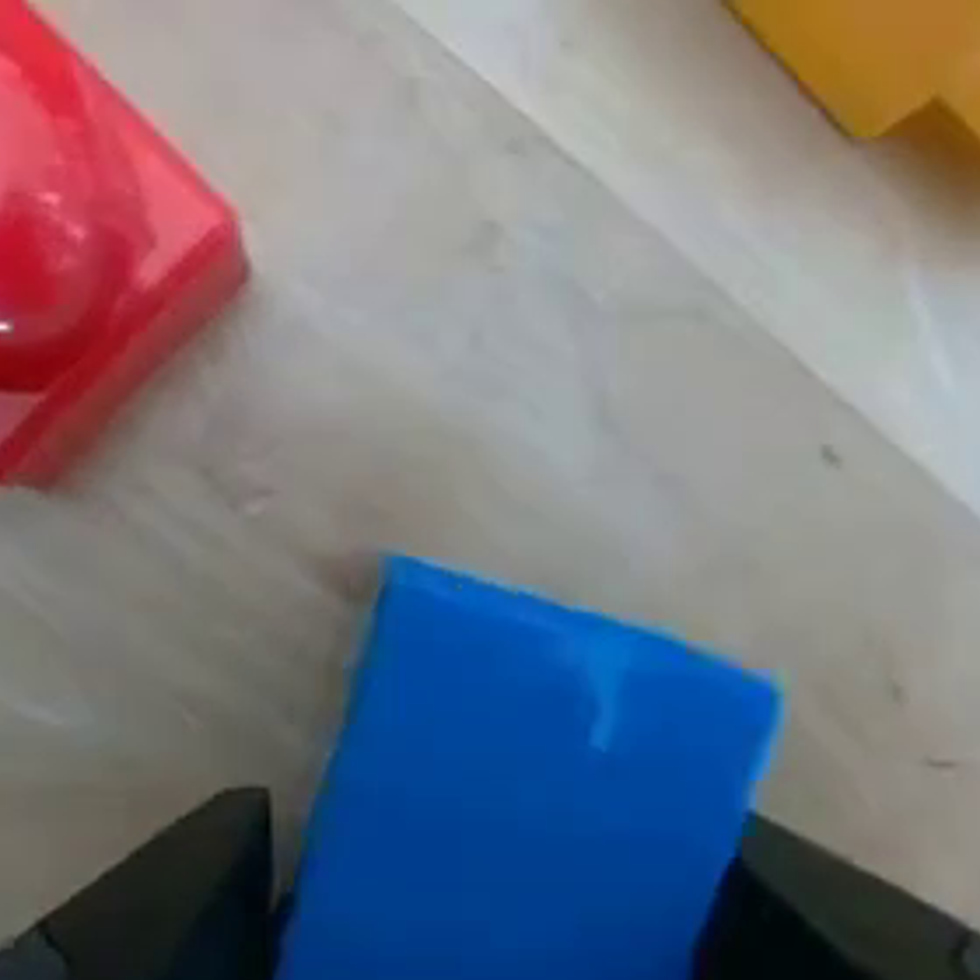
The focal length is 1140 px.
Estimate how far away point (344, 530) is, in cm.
11.2
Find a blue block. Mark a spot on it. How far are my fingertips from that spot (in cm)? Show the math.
Where the fingertips would meet: pixel (465, 824), depth ≈ 10.9 cm
Blue block: pixel (547, 764), depth ≈ 8.2 cm
Forward = object depth - fingertip depth = 8.2 - 10.9 = -2.7 cm
Right of the fingertips ≈ 0.3 cm
Down from the fingertips ≈ -0.9 cm
Straight-line distance = √(forward² + right² + down²) = √((-2.7)² + 0.3² + (-0.9)²) = 2.9 cm
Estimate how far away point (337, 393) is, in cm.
11.1
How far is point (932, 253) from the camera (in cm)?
11.0
